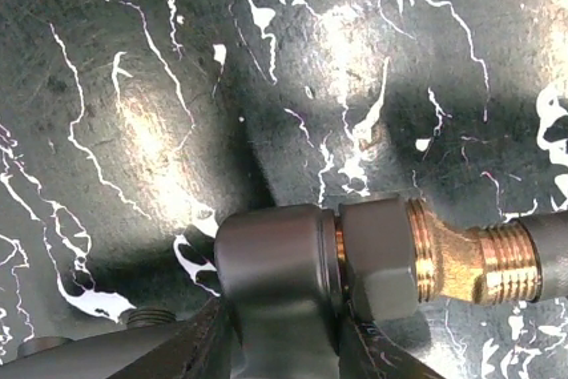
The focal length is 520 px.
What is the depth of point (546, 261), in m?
0.121
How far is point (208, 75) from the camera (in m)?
0.198
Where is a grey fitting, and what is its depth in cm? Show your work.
Position in the image: (377, 229)
Edges: (374, 201), (387, 320)
Span in pixels = √((387 − 374)² + (320 − 201)²) = 120 px
Actual span ≈ 2.8 cm
Depth = focal length × actual span ÷ span in pixels = 520 × 2.8 ÷ 120 = 12.1 cm
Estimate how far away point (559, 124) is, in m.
0.220
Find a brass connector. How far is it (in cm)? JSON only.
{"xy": [483, 266], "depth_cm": 12.1}
